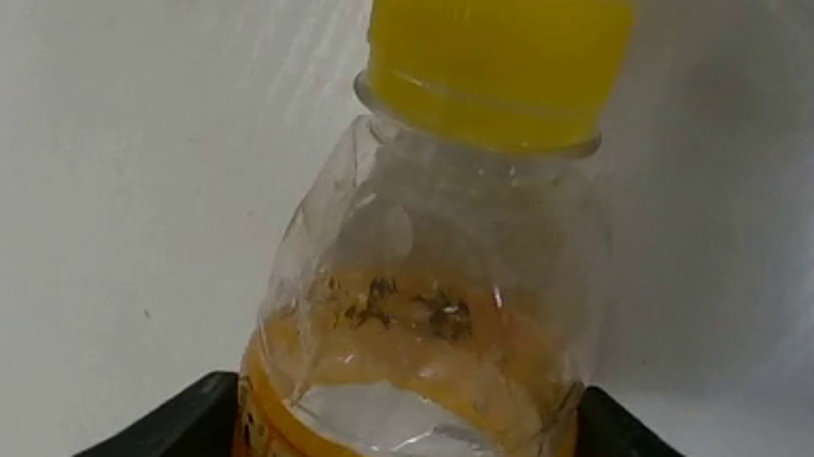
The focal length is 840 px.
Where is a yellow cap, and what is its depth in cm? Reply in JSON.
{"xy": [496, 43], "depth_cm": 9.5}
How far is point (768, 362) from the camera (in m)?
0.143
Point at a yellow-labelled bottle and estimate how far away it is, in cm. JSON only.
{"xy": [417, 360], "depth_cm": 11.0}
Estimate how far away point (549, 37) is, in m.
0.095
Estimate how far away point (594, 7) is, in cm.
9.6
